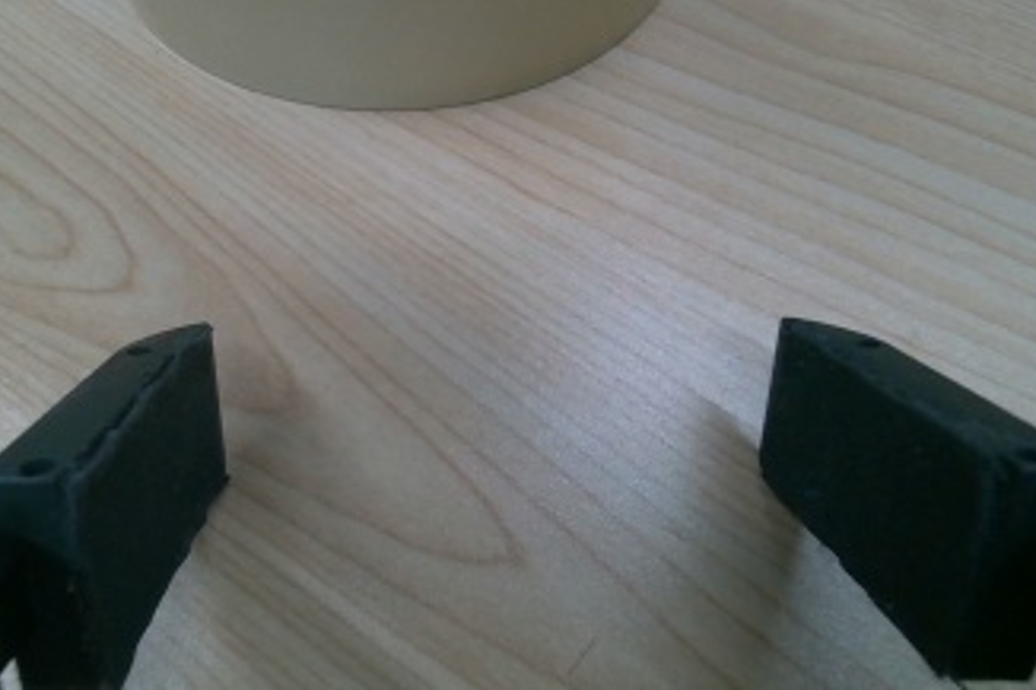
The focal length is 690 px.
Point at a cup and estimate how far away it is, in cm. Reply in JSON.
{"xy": [389, 4], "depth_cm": 11.4}
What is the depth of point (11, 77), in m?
0.140
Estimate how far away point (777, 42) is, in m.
0.145
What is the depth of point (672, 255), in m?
0.119
